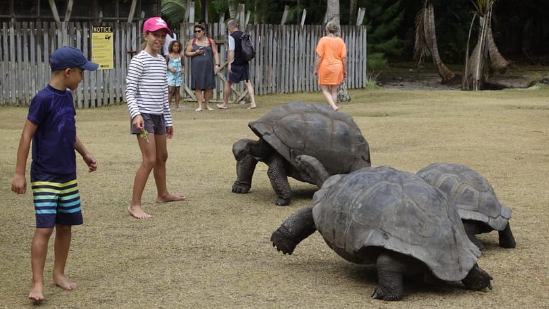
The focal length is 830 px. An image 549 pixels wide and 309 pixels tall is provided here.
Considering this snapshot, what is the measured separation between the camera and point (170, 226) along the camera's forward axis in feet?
24.6

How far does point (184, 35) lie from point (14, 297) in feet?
49.1

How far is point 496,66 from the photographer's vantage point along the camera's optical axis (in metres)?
27.6

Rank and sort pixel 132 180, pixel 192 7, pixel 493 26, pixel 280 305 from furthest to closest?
pixel 493 26 > pixel 192 7 > pixel 132 180 > pixel 280 305

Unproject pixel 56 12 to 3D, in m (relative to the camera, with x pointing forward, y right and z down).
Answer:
(20.05, -5.29, -3.45)

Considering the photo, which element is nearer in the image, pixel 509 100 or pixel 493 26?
pixel 509 100

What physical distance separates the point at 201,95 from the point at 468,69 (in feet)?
34.1

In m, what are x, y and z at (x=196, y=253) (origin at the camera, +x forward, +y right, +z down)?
(6.55, -0.62, 0.79)

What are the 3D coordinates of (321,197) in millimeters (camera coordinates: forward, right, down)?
(5973, 339, 313)

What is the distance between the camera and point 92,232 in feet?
23.8

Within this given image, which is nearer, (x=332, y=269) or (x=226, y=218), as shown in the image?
(x=332, y=269)

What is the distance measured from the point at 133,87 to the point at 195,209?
137 cm

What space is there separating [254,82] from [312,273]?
16.3 m

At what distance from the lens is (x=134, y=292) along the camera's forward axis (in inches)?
217

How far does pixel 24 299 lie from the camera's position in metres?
5.34

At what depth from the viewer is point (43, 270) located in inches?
226

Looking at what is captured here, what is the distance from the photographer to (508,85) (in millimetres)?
26207

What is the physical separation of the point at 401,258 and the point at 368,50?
1083 inches

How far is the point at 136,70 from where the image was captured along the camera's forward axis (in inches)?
309

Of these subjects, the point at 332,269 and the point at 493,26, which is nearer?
the point at 332,269

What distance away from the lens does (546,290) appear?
221 inches

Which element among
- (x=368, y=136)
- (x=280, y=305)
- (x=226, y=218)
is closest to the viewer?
(x=280, y=305)

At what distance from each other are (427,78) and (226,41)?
39.9 feet
